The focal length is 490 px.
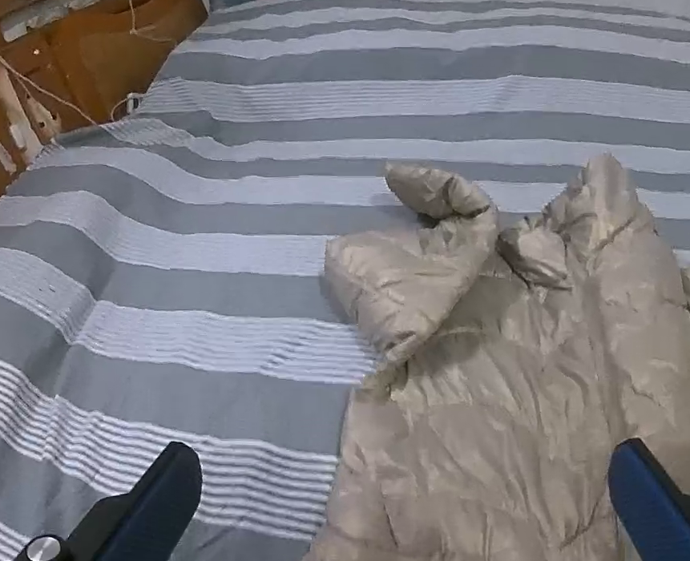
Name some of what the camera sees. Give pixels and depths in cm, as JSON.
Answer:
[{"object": "glossy quilted beige puffer jacket", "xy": [512, 502], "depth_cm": 30.5}]

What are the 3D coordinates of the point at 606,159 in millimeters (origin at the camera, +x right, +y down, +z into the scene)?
(318, -156, 541)

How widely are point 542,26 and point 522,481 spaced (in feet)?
3.637

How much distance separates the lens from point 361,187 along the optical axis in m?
0.786

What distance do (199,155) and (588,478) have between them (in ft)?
3.004

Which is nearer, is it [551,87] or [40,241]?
[40,241]

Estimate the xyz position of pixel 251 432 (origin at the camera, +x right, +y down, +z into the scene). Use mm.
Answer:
(-87, 136, 430)

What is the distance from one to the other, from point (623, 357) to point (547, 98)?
0.744 m

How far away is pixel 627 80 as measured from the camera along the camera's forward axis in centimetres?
90.9

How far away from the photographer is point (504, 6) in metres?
1.145

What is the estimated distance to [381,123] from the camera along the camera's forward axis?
3.230 ft

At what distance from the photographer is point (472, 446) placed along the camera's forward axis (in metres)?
0.350

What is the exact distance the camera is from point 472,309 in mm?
477

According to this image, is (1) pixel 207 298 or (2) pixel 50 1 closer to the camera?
(1) pixel 207 298

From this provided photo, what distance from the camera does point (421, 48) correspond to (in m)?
1.047

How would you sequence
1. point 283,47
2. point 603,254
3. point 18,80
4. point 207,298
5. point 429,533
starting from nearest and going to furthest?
1. point 429,533
2. point 603,254
3. point 207,298
4. point 18,80
5. point 283,47

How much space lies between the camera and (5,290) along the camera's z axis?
22.26 inches

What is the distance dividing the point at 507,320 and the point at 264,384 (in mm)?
246
